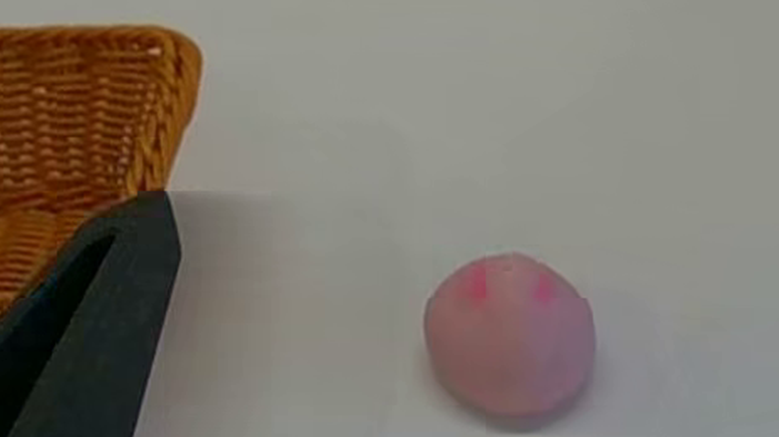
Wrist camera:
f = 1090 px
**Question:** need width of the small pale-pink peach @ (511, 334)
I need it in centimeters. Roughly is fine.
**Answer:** 6 cm

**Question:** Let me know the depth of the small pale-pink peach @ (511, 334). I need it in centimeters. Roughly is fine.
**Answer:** 36 cm

